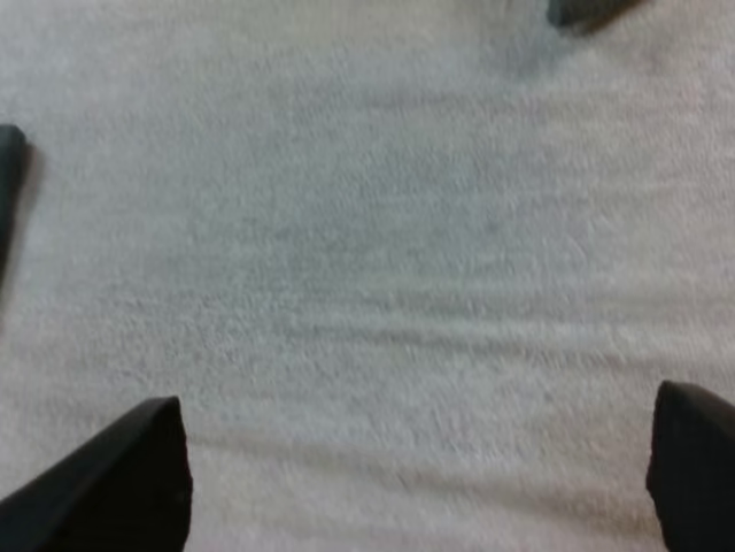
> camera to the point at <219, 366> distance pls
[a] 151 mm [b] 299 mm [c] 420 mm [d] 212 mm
c
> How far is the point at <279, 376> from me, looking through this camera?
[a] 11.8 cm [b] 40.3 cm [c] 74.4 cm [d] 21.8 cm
b
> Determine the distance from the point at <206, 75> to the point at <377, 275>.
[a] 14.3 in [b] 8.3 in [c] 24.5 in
b
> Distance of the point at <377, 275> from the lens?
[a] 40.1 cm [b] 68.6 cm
a
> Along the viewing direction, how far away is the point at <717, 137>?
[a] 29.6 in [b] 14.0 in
b
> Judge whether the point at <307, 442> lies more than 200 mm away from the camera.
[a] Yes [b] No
a
